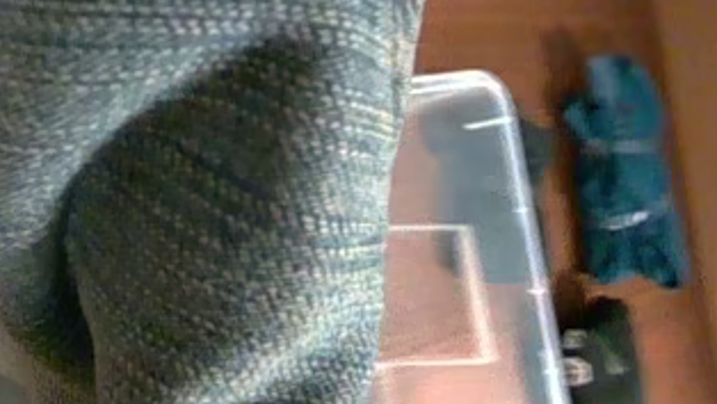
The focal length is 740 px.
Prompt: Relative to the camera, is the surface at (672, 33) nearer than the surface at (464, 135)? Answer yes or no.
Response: No.

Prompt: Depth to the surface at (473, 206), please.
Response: Around 51.1 centimetres.

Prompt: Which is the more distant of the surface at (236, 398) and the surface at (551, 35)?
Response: The surface at (551, 35) is the farther one.

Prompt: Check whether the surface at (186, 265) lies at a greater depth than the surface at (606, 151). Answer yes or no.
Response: No.

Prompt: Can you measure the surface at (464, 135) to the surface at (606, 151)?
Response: 31.0 centimetres

